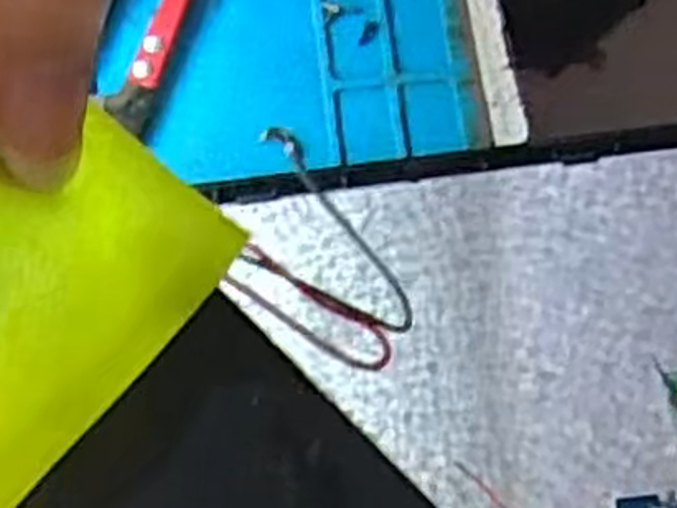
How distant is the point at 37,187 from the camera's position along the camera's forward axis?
0.509 feet

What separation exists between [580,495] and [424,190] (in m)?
0.071

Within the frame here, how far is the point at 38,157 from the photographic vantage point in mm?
154

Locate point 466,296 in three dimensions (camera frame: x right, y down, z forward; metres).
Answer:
(0.027, 0.009, 0.245)

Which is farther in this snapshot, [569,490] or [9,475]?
[569,490]

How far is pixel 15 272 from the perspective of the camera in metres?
0.150

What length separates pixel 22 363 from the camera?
147 mm

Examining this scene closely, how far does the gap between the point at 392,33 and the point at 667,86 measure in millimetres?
1028

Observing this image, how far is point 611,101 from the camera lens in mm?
1233

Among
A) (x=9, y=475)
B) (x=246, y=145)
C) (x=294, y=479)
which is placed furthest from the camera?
(x=246, y=145)

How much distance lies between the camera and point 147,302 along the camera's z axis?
0.159 meters

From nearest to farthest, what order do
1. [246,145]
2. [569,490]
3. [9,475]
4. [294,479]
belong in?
[9,475]
[294,479]
[569,490]
[246,145]

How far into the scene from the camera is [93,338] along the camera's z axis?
6.04 inches

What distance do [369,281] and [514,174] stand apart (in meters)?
0.040

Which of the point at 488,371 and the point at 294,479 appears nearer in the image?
the point at 294,479

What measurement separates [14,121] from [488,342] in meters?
0.124

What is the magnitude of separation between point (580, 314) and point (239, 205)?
76 mm

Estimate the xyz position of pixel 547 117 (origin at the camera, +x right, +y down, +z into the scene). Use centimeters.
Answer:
(21.4, -14.2, 121.8)

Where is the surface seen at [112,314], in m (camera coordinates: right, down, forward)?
(-0.032, 0.009, 0.156)

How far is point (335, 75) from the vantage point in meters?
0.266

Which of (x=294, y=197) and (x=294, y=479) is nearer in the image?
(x=294, y=479)

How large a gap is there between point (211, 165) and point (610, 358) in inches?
3.71

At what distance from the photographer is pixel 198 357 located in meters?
0.168
